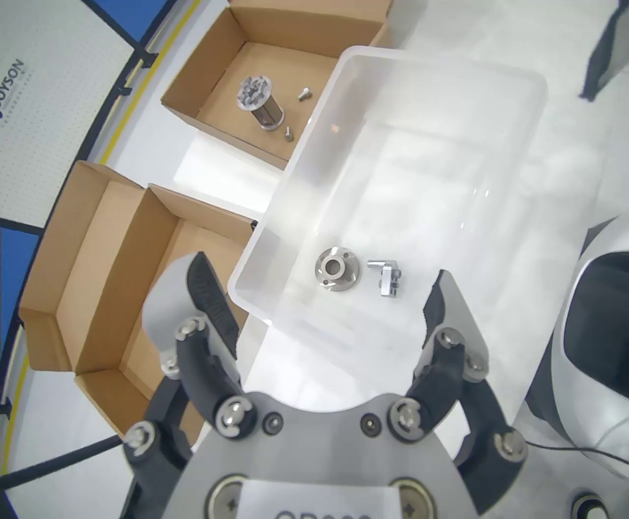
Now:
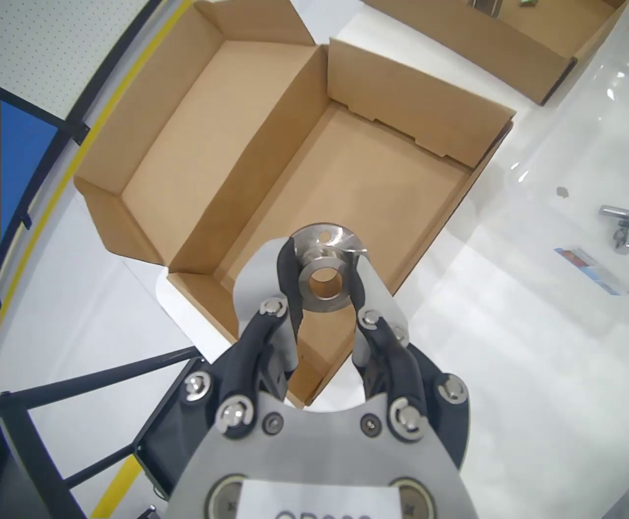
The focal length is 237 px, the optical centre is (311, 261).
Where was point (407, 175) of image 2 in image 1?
[229, 264]
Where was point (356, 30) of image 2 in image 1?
[193, 153]
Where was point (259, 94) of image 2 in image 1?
[117, 231]
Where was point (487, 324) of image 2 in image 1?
[294, 375]
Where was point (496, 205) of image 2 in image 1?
[288, 276]
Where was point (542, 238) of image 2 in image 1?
[323, 296]
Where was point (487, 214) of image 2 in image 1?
[282, 284]
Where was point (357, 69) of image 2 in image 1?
[174, 199]
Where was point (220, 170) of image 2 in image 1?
[98, 291]
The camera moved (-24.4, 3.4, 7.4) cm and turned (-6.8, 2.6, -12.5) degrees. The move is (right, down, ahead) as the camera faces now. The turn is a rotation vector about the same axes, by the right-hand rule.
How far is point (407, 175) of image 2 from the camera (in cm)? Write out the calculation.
Same point in image 1: (229, 264)
Lens distortion: small
With the camera's turn undone = (229, 264) rotated by (6.8, -2.6, 12.5) degrees = (220, 216)
Disparity in x = 220 - 407 = -187 px
Pixels from centre = 220 - 311 = -91 px
Depth = (focal length · move right - pixels from centre · move ahead) / disparity = (237 · (-24.4) - (-91) · 7.4) / (-187) = (-5782.8 - (-673.4)) / (-187) = -5109.4 / (-187) = 27.3 cm
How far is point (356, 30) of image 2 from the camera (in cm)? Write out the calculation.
Same point in image 1: (193, 153)
Lens distortion: too large to triangulate
Estimated depth ≈ 31.0 cm
